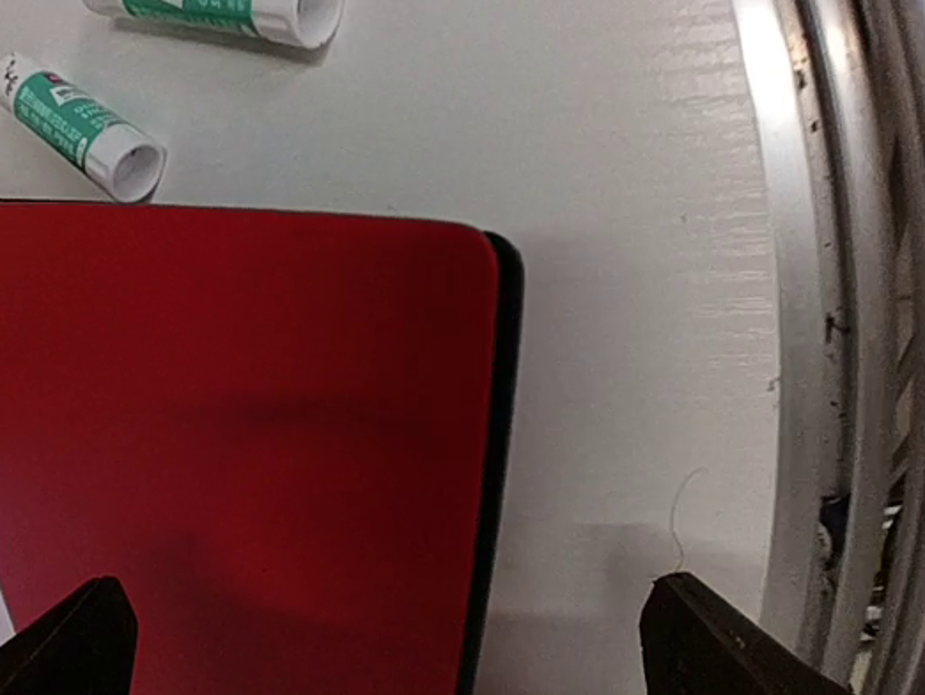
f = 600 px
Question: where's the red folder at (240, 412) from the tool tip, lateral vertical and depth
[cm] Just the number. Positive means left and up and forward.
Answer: (2.8, 2.2, 3.2)

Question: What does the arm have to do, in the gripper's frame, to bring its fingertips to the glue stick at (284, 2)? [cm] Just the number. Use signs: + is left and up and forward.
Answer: (2.2, 9.8, 7.4)

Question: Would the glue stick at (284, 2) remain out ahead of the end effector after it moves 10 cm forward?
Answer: no

